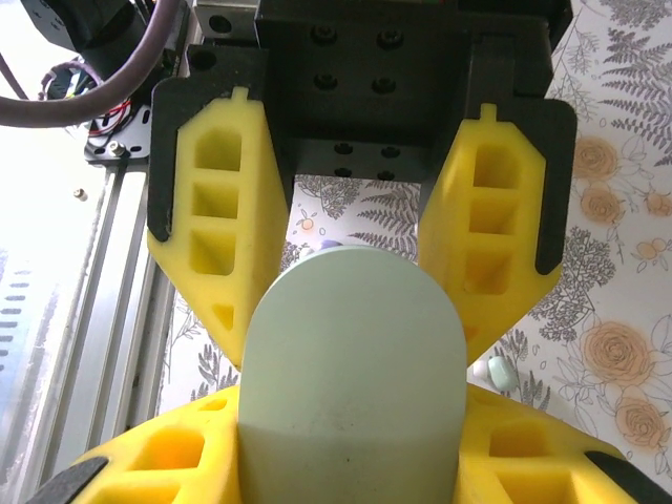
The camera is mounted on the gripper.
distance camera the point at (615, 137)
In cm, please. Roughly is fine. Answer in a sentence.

Seen from the camera, the point at (615, 137) lies at a depth of 32 centimeters.

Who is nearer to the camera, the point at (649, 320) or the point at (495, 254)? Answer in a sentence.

In the comparison between the point at (649, 320) and the point at (495, 254), the closer to the camera is the point at (495, 254).

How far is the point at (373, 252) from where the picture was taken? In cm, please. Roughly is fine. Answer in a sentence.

The distance from the camera to the point at (373, 252) comes out to 7 centimeters.

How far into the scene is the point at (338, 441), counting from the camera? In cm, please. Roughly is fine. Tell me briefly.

The point at (338, 441) is at a depth of 7 centimeters.

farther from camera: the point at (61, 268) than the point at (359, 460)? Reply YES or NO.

YES

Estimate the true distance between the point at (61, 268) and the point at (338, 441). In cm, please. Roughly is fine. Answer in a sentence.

The vector from the point at (61, 268) to the point at (338, 441) has a length of 35 centimeters.

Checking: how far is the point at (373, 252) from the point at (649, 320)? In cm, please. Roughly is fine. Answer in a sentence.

The real-world distance between the point at (373, 252) and the point at (649, 320) is approximately 28 centimeters.

